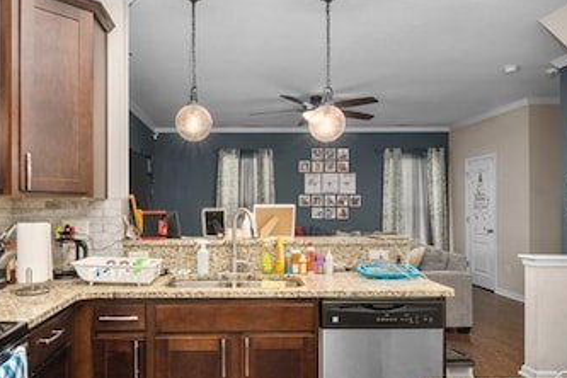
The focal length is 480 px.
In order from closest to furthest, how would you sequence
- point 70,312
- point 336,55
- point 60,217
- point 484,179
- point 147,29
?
point 70,312
point 60,217
point 147,29
point 336,55
point 484,179

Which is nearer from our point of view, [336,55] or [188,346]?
[188,346]

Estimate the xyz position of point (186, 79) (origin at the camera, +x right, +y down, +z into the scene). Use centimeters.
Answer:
(-110, -121, 526)

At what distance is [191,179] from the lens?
27.6 ft

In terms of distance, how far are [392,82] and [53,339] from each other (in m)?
4.74

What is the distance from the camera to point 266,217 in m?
3.54

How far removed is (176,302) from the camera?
2.32m

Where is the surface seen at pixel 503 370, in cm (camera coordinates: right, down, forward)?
(168, 142, 385)

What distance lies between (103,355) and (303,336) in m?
1.00

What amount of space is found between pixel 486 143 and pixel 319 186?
2676 millimetres

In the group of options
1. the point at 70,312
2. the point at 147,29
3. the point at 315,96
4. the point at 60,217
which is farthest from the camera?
the point at 315,96

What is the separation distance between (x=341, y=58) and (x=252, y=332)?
3124 millimetres

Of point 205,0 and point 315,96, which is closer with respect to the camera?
point 205,0

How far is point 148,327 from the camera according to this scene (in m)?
2.29

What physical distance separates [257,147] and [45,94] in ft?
20.4

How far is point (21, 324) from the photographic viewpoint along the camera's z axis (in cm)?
157

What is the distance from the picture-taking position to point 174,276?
2844 mm

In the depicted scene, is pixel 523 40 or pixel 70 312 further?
pixel 523 40

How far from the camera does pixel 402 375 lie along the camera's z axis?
239 centimetres

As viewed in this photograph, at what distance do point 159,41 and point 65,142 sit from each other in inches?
75.0

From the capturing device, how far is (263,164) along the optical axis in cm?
840

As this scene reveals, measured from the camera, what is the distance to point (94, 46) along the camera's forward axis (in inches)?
103

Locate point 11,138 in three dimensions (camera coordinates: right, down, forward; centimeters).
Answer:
(-128, -23, 213)
